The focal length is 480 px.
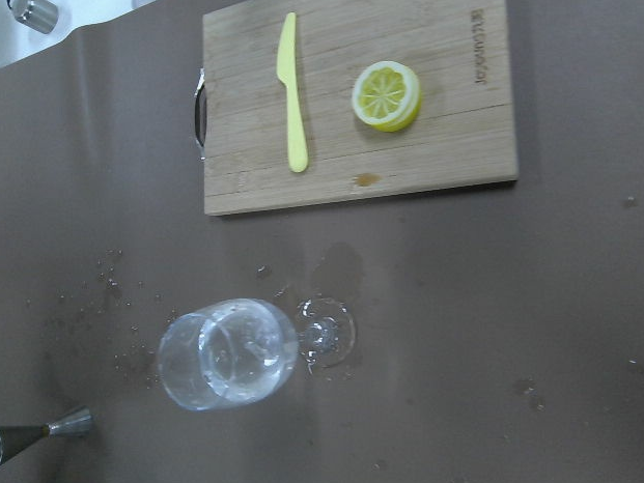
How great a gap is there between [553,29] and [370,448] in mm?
412

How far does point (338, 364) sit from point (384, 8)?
13.82 inches

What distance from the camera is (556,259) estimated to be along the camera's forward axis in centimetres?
40.0

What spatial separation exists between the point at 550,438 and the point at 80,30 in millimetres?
749

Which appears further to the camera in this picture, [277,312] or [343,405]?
[343,405]

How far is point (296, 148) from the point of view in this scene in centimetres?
48.6

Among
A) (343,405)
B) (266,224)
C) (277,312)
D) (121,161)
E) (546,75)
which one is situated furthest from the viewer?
(121,161)

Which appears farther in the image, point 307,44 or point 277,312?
point 307,44

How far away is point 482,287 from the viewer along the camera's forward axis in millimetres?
423

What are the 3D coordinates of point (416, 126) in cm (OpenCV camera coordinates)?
(8.7, -10.6, 44.1)

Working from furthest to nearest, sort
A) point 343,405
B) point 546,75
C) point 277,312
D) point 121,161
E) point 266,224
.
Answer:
point 121,161 > point 266,224 > point 343,405 > point 546,75 > point 277,312

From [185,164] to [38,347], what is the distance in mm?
347

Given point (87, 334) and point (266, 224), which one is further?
point (87, 334)

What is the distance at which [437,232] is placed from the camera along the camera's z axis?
0.444m

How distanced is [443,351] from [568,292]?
11.7 cm

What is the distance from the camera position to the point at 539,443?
396mm

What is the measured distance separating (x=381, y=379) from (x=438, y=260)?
126 millimetres

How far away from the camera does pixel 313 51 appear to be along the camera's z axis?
49.3cm

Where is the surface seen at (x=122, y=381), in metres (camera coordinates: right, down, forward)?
(-0.248, 0.175, 0.599)

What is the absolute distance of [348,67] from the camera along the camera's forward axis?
47.5 cm

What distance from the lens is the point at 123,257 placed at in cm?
61.3

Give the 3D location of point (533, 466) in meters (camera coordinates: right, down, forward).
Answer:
(0.175, 0.186, 0.396)

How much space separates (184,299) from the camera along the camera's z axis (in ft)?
1.860
